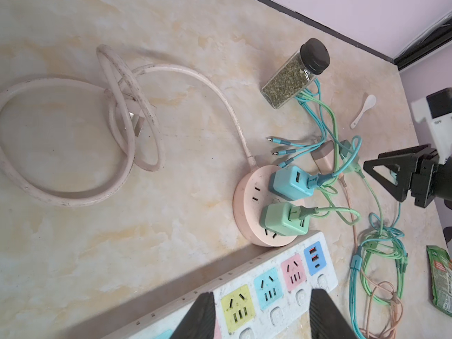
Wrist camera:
Direction to move the gripper sideways, away from the blue adapter seen at (291, 181): left.
The correct sideways move for the gripper to avoid the white power strip is to the right.
In this shot, the vertical image direction of the green adapter seen at (282, 220) with respect to the white power strip is up.
Vertical direction of the blue adapter seen at (291, 181) from the white power strip in the frame: up
As viewed by the camera, the green adapter seen at (282, 220) sits, relative to the gripper fingers, on the right.
